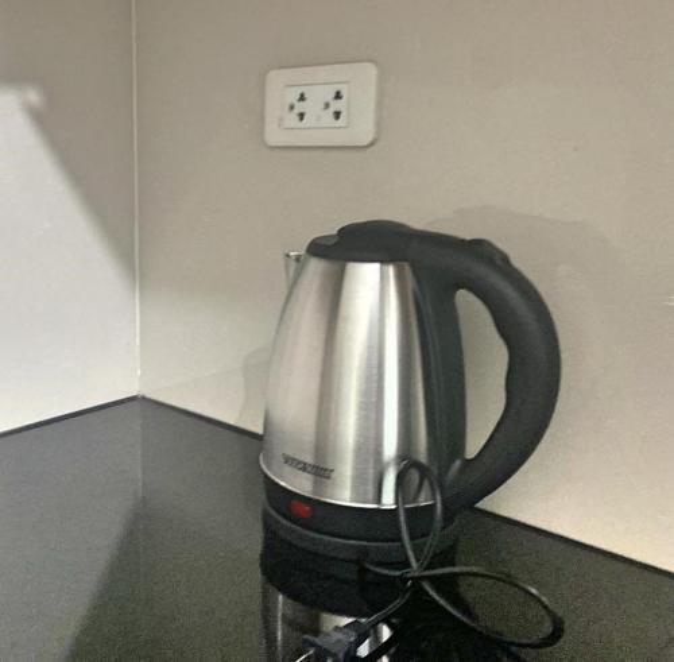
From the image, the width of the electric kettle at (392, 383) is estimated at 22 centimeters.
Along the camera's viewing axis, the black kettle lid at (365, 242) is 92 centimeters out.
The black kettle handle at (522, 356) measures 4 centimeters across.
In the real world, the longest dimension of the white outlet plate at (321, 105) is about 10 centimeters.
